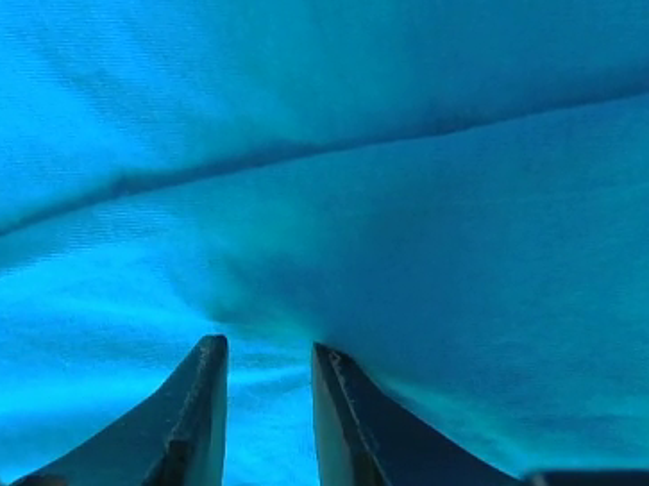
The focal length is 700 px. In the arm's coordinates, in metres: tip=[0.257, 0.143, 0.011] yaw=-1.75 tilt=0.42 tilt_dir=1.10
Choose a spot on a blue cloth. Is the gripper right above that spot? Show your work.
Blue cloth: pixel (462, 106)
Where the gripper would land: (282, 328)
Gap right in the picture ≈ 0.029 m
Gap up in the picture ≈ 0.058 m
Picture right, in the arm's axes = (cos(yaw), sin(yaw)) = (cos(-1.75), sin(-1.75)) = (-0.178, -0.984)
Picture up, in the arm's axes = (-sin(yaw), cos(yaw)) = (0.984, -0.178)
Move = gap right × picture right + gap up × picture up = 0.029 × (-0.178, -0.984) + 0.058 × (0.984, -0.178) = (0.052, -0.039) m
Target = tip + move = (0.257, 0.143) + (0.052, -0.039) = (0.309, 0.104) m
Length of the move = √(0.052² + (-0.039)²) = 0.065 m
Lined up (within 0.02 m)? 0.065 ≥ 0.02, so no
